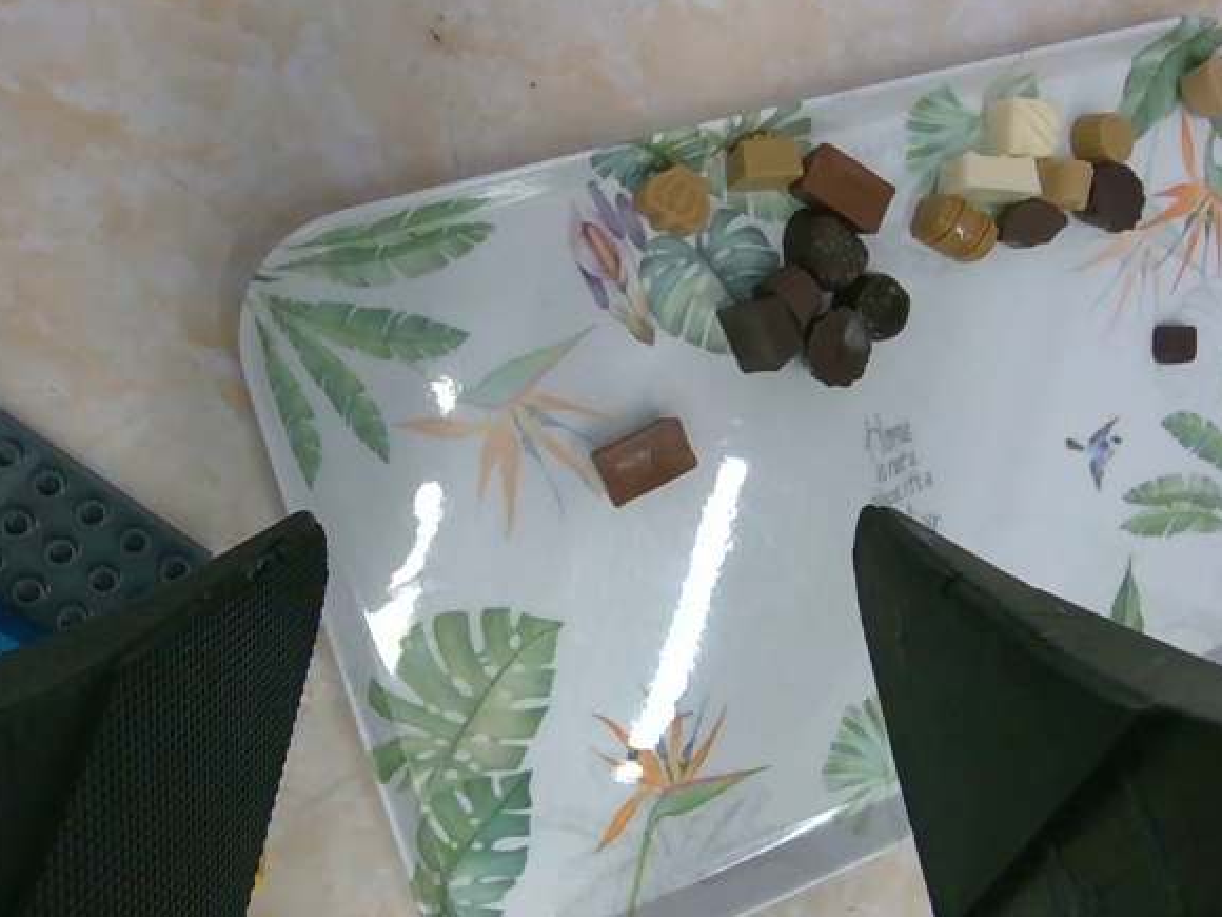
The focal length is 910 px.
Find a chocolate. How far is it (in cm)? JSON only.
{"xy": [652, 456], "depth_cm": 33.3}
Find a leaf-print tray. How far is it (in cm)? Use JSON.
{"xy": [609, 675], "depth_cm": 35.6}
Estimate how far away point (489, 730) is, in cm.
34.7
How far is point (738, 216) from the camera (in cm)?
35.2
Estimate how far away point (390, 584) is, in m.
0.331
